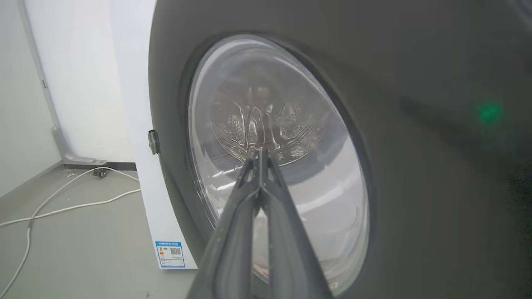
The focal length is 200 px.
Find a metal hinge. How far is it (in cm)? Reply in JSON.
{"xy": [152, 134], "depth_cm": 38.6}
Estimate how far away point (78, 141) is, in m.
0.99
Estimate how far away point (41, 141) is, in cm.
88.6
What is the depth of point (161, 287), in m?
0.57
